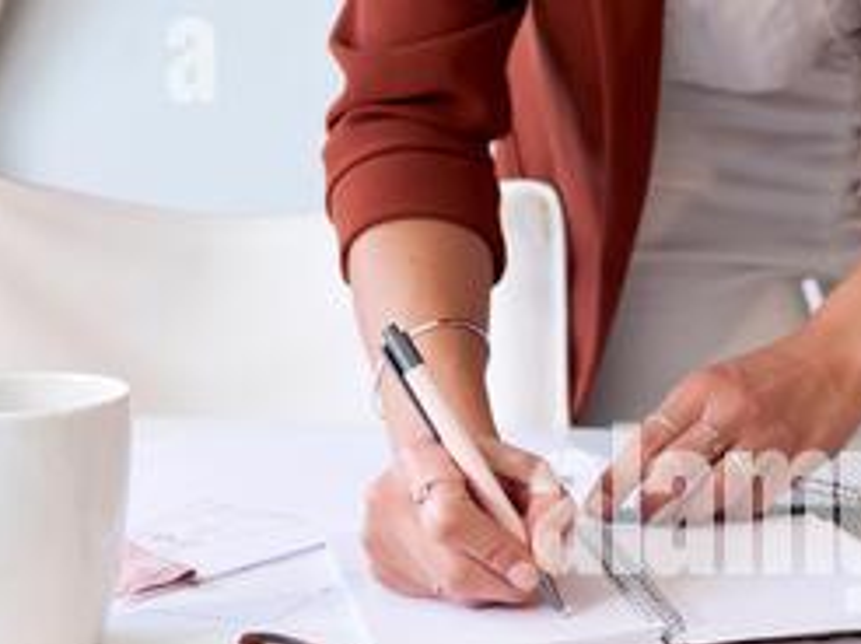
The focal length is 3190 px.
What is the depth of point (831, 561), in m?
1.510
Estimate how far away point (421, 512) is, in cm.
146.7
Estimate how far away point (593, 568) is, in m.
1.492
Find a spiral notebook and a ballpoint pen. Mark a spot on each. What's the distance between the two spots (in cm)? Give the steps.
Spiral notebook: at (652, 596), depth ≈ 145.1 cm
Ballpoint pen: at (456, 442), depth ≈ 151.3 cm
Difference in the image plane ≈ 11.9 cm
Depth difference = 151.3 − 145.1 = 6.2 cm
Total distance = √(difference in the image plane² + depth difference²) = √(11.9² + 6.2²) = 13.4 cm
